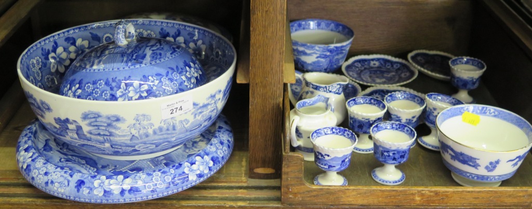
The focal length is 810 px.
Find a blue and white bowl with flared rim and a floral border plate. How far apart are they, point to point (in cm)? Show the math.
Blue and white bowl with flared rim: pixel (127, 116), depth ≈ 96.3 cm
Floral border plate: pixel (118, 174), depth ≈ 101.5 cm
Gap across the image ≈ 7.5 cm
Depth gap = 101.5 - 96.3 = 5.2 cm
Total distance = sqrt(gap across the image^2 + depth gap^2) = sqrt(7.5^2 + 5.2^2) = 9.1 cm
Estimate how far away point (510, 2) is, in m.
1.284
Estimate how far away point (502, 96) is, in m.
1.275
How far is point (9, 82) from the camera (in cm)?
129.0
